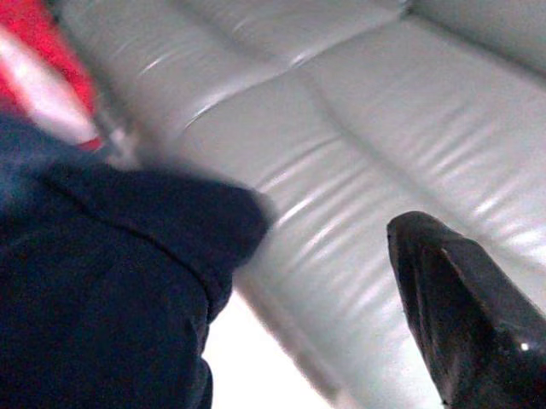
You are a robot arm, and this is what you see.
The surface at (329, 313) appears at a camera distance of 343 mm.
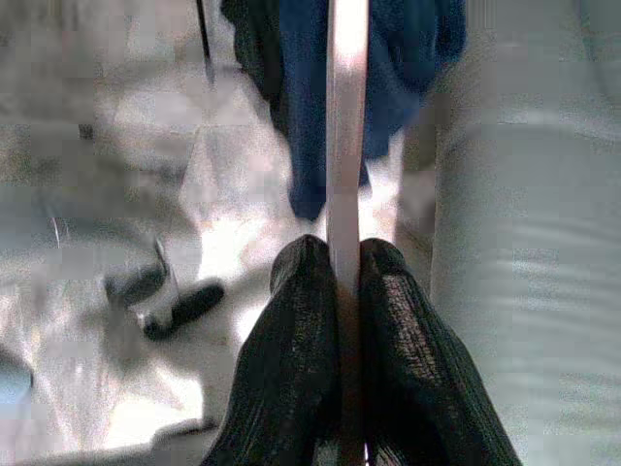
The surface at (178, 80) appears at a camera distance of 1080 mm.
